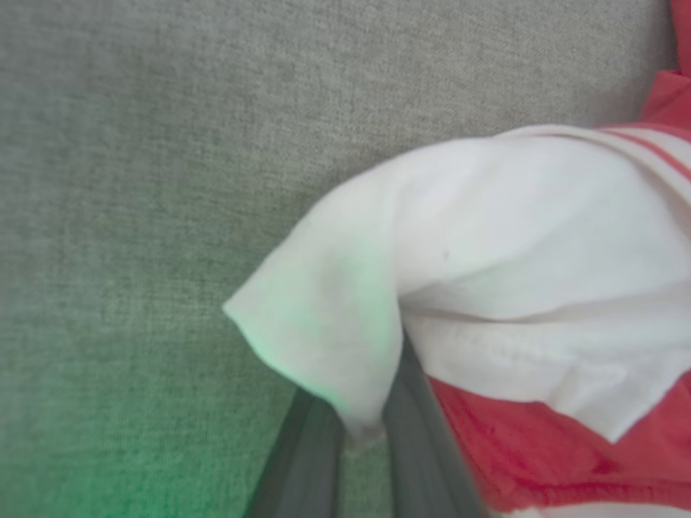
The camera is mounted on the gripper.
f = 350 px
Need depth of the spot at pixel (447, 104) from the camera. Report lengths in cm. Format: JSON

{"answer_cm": 8.8}

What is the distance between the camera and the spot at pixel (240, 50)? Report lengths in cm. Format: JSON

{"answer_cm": 7.5}

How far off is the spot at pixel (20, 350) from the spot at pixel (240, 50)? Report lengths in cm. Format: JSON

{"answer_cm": 7.5}

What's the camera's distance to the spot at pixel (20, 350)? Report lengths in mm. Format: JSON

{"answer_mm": 70}

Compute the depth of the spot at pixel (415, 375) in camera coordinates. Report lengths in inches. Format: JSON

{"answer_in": 2.9}

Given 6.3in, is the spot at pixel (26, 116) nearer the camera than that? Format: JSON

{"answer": true}

